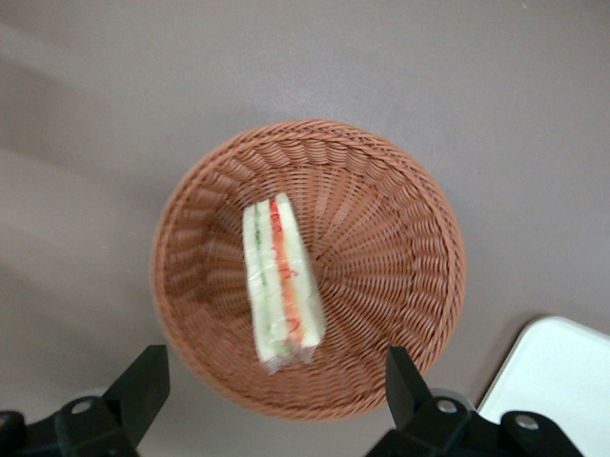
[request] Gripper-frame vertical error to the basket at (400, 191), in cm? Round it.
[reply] 6 centimetres up
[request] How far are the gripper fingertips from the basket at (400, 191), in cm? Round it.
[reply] roughly 23 centimetres
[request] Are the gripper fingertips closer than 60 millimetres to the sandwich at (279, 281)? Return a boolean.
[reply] False
